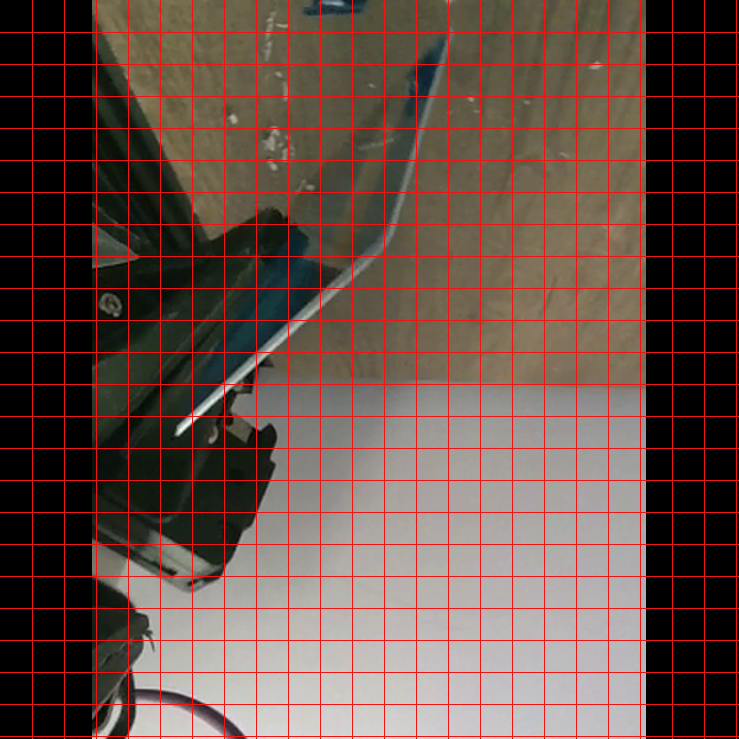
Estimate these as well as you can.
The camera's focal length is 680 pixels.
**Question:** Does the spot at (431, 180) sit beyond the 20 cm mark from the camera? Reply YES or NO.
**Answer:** YES

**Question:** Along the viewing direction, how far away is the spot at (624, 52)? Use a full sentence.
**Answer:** The range from the camera to the spot at (624, 52) is 31.7 cm.

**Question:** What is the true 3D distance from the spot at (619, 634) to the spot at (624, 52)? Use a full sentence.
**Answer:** distance from the spot at (619, 634) to the spot at (624, 52) is roughly 57.5 cm

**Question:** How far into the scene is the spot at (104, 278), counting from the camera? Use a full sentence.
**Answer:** The z-distance from the camera to the spot at (104, 278) is 18.5 cm.

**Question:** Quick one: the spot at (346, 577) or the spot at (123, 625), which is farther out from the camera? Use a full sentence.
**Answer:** Comparing the spot at (346, 577) and the spot at (123, 625), the more distant object is the spot at (346, 577).

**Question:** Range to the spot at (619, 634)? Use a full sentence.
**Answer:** As far as I can tell, the spot at (619, 634) is 68.6 cm from the camera.

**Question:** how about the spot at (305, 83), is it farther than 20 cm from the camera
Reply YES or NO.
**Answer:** YES

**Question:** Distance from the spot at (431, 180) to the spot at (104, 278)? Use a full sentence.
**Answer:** The vector from the spot at (104, 278) to the spot at (431, 180) has a length of 26.5 cm.

